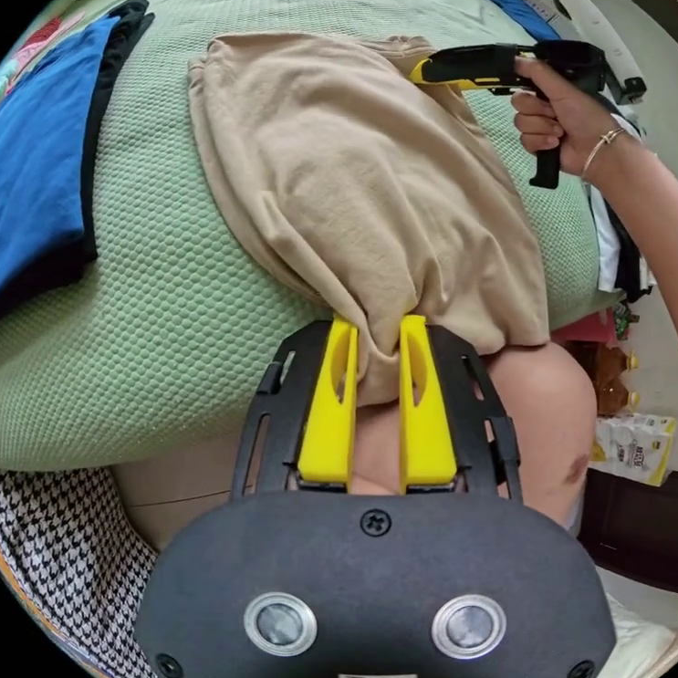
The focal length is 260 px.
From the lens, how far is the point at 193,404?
0.619ft

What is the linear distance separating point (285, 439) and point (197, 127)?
246 millimetres

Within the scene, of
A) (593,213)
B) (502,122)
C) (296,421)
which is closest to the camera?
(296,421)

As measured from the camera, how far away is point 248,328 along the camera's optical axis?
7.13 inches

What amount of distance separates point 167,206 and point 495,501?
251 millimetres

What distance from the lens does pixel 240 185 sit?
16.0 cm

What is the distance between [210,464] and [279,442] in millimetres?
740

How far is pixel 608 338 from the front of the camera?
25.56 inches

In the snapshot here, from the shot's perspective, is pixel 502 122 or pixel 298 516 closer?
pixel 298 516

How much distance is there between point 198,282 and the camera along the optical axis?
0.17m

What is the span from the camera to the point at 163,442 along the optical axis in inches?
7.86

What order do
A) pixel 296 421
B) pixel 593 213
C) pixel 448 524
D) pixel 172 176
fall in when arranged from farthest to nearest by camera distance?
pixel 593 213
pixel 172 176
pixel 296 421
pixel 448 524

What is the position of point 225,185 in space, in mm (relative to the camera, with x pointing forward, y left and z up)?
(164, 89, 111)

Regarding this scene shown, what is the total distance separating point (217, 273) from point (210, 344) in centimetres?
5.2

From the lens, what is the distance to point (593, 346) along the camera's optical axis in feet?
2.66

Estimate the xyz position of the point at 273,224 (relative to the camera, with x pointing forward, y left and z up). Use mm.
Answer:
(154, 44, 73)

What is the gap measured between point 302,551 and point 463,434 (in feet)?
0.18

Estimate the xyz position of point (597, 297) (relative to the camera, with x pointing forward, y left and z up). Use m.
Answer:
(0.321, -0.486, 0.074)

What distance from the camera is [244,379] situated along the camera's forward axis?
188 millimetres

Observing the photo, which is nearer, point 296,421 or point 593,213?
point 296,421

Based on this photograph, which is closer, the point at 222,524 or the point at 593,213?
the point at 222,524

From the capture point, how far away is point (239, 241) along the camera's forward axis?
6.72 inches

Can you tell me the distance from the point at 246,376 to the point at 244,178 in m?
0.14
